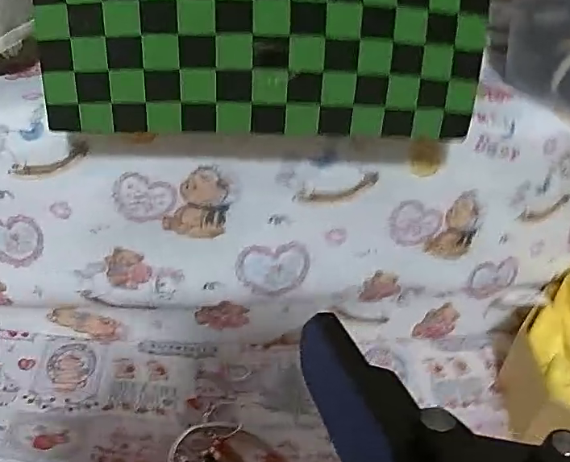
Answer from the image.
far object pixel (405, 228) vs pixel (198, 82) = pixel (405, 228)
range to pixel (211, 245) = 235 millimetres
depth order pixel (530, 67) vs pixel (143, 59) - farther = pixel (530, 67)
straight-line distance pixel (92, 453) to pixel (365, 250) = 163 millimetres
